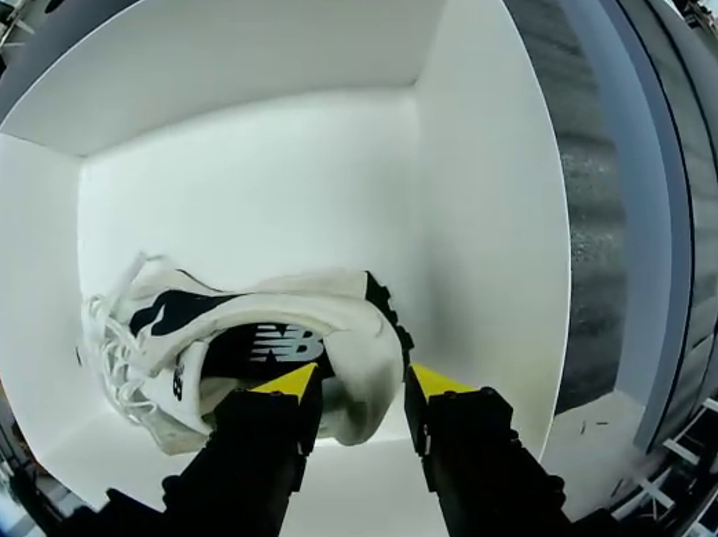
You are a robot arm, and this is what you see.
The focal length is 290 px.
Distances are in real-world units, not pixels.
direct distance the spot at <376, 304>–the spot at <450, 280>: 53 mm
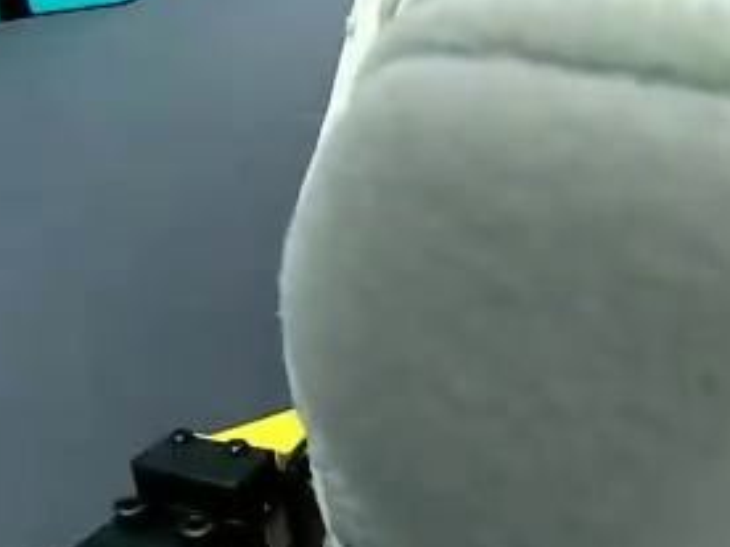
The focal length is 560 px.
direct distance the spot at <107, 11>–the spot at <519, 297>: 456 mm
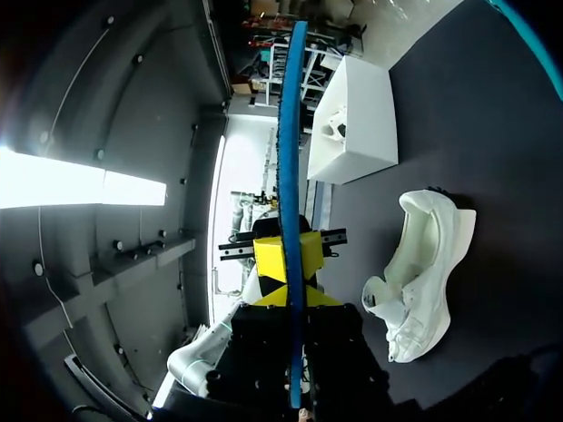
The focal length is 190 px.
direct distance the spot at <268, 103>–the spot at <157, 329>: 6090 mm
